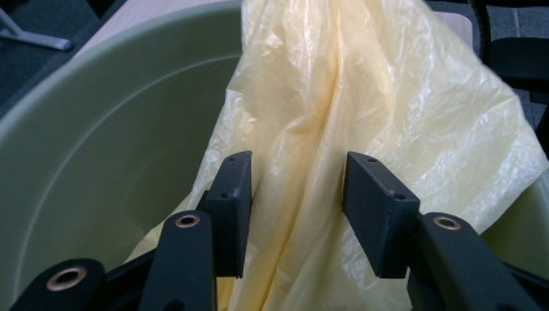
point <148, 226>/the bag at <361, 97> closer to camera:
The bag at <361, 97>.
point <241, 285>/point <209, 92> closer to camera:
Point <241, 285>.
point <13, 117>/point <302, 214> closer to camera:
Point <302, 214>.
